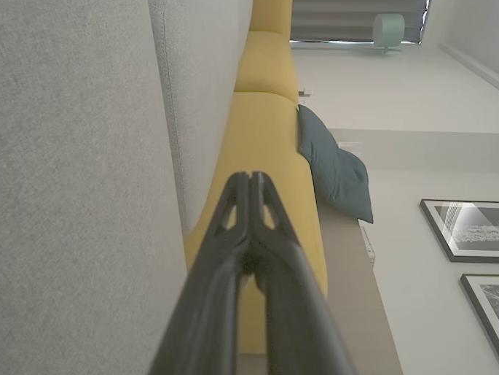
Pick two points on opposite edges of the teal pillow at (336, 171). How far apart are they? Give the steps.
Physical size: about 47.9 cm
Endpoints: (314, 113), (354, 218)
Apparent size = sqrt((354 - 314)^2 + (218 - 113)^2) = 112 px
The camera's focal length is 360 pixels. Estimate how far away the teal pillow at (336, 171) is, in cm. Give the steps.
Depth = focal length * physical size / apparent size = 360 * 47.9 / 112 = 154.0 cm
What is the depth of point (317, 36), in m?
3.752
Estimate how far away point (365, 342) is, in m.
0.980
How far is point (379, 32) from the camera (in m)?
3.287
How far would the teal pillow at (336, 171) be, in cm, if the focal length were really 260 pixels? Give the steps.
Depth = focal length * physical size / apparent size = 260 * 47.9 / 112 = 111.2 cm
